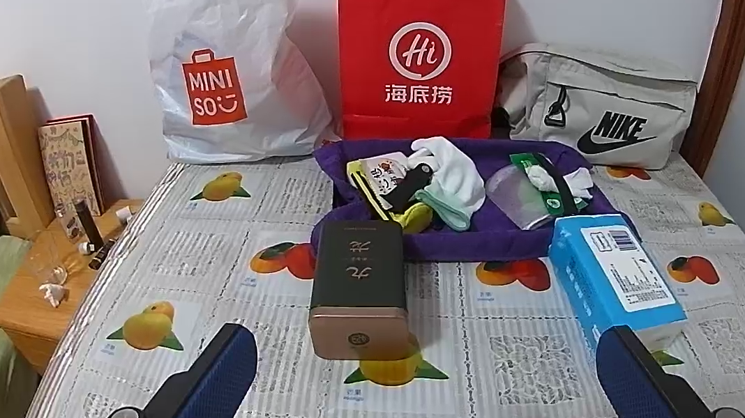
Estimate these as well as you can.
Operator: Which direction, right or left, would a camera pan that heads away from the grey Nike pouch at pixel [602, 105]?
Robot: Left
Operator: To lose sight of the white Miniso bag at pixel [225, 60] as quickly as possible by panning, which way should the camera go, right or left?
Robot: Right
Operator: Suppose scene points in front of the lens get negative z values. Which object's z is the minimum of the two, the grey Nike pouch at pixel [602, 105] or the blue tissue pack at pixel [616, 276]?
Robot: The grey Nike pouch
